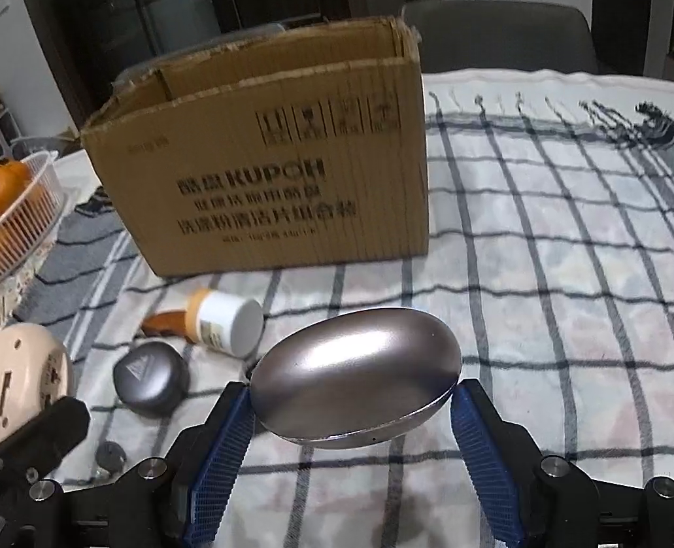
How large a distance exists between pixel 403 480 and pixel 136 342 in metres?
0.221

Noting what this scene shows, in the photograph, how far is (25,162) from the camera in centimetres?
51.6

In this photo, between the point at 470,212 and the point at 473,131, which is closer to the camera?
the point at 470,212

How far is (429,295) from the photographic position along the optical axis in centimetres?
27.1

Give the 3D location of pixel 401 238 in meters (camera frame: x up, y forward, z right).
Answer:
(0.025, 0.277, 0.045)

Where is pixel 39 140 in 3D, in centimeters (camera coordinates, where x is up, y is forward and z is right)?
(58.8, 134.1, -130.5)

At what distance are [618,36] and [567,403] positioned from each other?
3171 mm

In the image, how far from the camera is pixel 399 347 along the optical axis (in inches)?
4.04

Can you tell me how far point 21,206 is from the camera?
1.321 feet

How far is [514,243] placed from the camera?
291mm

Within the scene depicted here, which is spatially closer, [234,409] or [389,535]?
[234,409]

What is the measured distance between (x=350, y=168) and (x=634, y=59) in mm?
3108

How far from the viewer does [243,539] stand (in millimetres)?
180

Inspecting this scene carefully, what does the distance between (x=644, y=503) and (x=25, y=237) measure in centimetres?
61.1

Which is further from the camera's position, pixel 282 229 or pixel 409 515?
pixel 282 229

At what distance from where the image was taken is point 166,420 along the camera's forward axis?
0.239 meters

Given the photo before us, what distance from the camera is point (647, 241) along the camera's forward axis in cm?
26.6

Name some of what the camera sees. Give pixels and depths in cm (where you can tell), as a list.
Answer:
- silver oval case (359, 377): 9.9 cm
- checked cloth (574, 291): 25.0 cm
- dark grey rounded case (150, 377): 23.6 cm
- toy (12, 390): 10.3 cm
- orange band (193, 314)
